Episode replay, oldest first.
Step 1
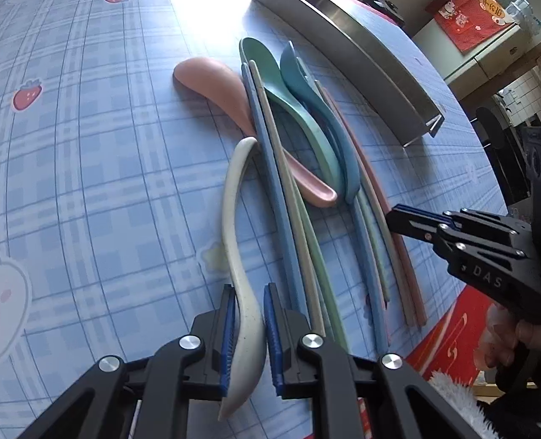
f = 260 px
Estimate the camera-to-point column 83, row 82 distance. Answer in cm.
12.5

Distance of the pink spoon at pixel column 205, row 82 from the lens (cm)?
14.6

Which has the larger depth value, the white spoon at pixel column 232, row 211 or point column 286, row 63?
point column 286, row 63

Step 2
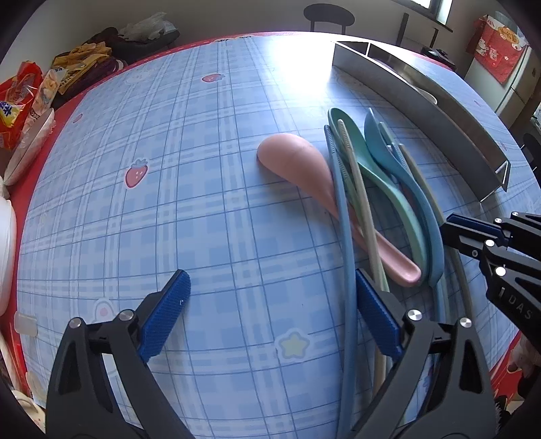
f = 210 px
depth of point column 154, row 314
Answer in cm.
7.1

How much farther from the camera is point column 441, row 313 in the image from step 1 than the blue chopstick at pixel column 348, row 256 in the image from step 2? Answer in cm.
9.5

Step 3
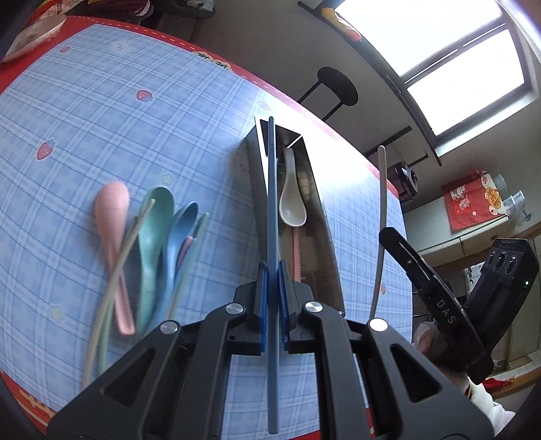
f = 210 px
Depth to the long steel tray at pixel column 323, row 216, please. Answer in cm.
27.6

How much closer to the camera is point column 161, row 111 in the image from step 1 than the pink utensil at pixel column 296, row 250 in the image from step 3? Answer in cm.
13.4

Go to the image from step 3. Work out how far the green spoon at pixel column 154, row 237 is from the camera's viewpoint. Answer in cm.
17.3

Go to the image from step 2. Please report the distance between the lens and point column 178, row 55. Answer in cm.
27.3

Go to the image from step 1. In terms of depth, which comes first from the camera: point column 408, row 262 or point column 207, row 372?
point column 207, row 372

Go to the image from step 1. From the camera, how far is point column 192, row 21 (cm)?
18.6

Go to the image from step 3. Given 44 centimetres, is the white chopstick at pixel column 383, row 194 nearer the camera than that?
yes

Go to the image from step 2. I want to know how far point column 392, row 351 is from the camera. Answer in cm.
5.6

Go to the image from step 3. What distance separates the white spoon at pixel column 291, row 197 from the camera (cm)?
29.2

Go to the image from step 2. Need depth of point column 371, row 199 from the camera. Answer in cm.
13.8

